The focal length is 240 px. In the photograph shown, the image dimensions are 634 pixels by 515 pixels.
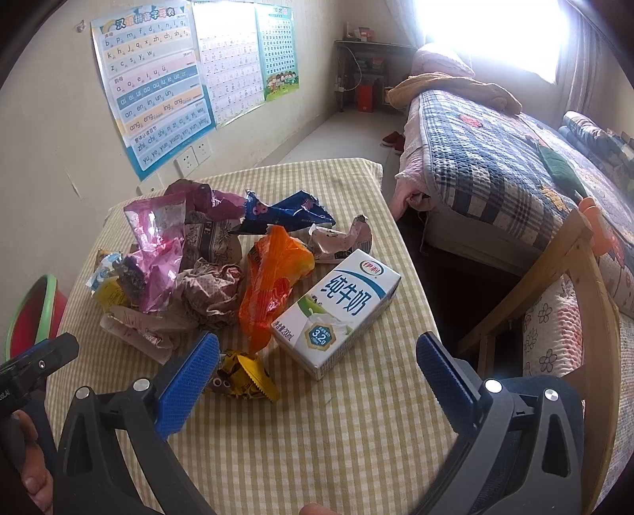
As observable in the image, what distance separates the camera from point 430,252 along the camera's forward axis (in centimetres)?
43.6

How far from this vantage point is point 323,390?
183 millimetres

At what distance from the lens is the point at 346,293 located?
0.196m

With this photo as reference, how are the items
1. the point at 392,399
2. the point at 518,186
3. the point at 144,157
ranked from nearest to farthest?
the point at 392,399 < the point at 518,186 < the point at 144,157

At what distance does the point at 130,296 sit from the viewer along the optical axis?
0.153 m

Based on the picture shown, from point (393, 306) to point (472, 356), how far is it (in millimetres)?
424

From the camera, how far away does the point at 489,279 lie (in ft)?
1.353

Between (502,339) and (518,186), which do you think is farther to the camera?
(502,339)

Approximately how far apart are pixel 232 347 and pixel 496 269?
1.584 ft

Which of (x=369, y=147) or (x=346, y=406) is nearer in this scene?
(x=346, y=406)

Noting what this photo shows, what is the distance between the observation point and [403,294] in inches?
9.24

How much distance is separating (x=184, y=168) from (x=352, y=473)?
93.2cm

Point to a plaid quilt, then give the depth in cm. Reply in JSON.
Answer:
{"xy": [495, 166], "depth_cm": 30.1}

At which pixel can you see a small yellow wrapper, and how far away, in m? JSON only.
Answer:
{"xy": [243, 376], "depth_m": 0.164}

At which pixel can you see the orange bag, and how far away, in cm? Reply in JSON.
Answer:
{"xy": [273, 277], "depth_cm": 16.1}

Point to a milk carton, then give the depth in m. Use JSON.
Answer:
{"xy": [336, 313], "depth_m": 0.185}

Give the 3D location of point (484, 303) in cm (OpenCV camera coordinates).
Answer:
(37.1, 8.0, 44.4)

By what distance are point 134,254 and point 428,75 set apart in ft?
4.829

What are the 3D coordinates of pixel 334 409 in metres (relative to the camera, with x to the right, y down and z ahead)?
(0.014, 0.115, 0.173)

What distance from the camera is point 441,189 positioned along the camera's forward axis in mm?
304

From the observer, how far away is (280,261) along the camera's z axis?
172 millimetres
